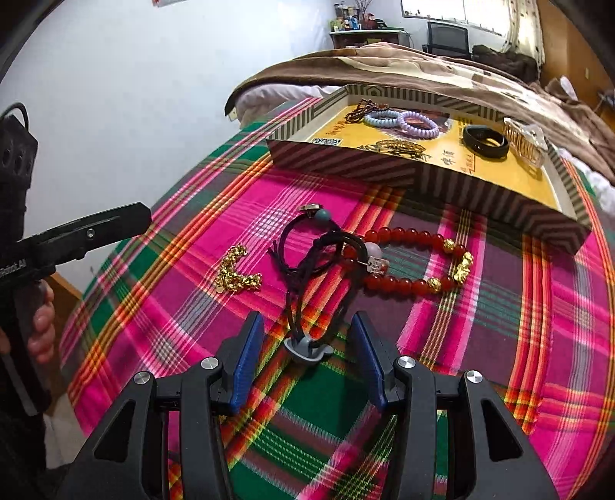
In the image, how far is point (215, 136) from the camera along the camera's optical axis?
125.6cm

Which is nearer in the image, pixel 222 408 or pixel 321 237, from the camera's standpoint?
pixel 222 408

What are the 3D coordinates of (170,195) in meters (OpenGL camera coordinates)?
(-0.176, 0.082, -0.264)

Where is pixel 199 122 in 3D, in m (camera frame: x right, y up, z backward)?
(-0.623, 0.799, -1.123)

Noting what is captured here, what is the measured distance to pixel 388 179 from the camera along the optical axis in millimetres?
180

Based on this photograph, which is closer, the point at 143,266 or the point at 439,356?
the point at 439,356

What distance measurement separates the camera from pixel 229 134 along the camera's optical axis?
1.331 meters

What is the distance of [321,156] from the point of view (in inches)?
7.72

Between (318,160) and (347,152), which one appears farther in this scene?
(318,160)

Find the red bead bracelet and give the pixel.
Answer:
(413,262)

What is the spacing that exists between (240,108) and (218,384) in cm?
86.8

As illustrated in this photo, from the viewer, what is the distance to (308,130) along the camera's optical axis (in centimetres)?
26.7

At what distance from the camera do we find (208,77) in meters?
1.006

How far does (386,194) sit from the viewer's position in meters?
0.184

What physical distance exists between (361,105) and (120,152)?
3.840 ft

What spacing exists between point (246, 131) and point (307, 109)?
0.423ft

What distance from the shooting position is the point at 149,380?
0.061m

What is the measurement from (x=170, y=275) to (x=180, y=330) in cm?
5.6
